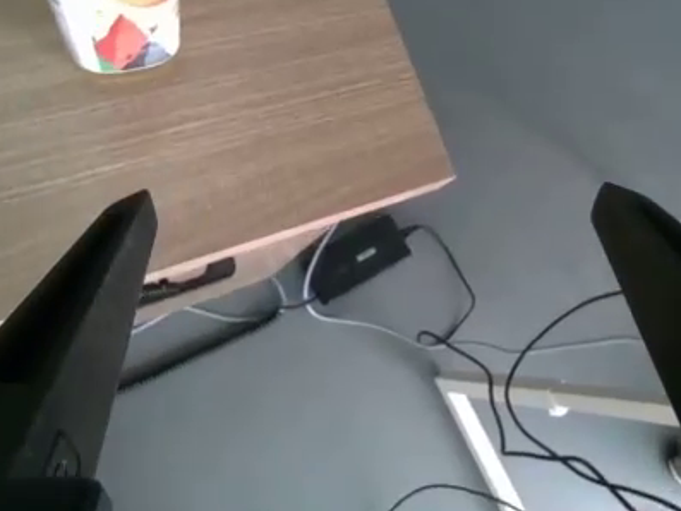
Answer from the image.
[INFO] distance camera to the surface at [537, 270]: 125.9 cm
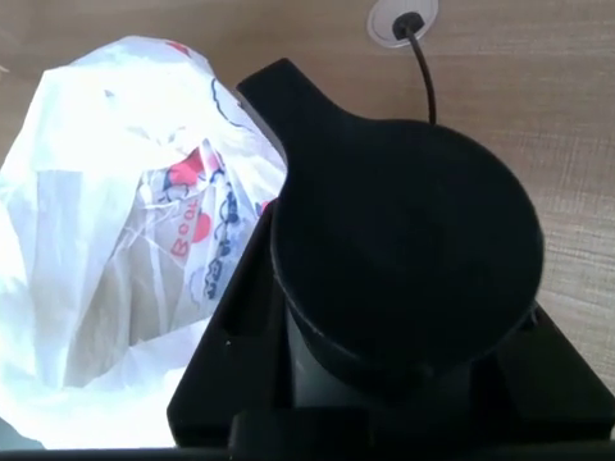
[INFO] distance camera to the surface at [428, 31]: 31.7 cm
